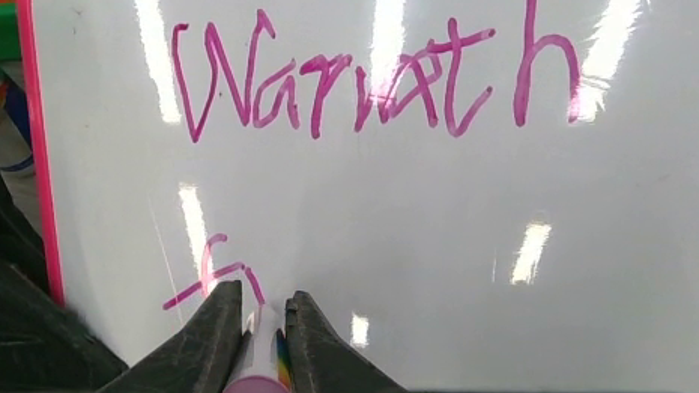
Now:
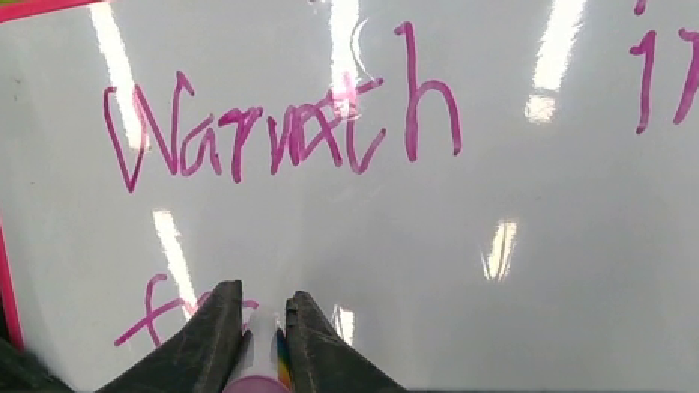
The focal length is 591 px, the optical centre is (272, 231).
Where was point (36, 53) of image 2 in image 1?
out of view
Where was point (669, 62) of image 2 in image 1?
out of view
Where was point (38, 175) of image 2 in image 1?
[94, 117]
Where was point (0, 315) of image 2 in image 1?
[42, 267]
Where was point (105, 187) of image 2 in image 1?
[167, 135]
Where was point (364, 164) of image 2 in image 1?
[463, 127]
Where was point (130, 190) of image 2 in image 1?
[194, 140]
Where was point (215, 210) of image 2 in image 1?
[288, 167]
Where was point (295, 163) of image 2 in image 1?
[383, 120]
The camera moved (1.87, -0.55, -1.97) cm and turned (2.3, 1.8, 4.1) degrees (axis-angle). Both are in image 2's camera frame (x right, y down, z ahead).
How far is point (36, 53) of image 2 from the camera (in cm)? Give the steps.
In image 1: out of view, so can't triangulate
Depth by eye ≈ 22.2 cm
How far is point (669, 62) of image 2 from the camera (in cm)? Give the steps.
In image 1: out of view, so can't triangulate
Depth by eye ≈ 17.3 cm
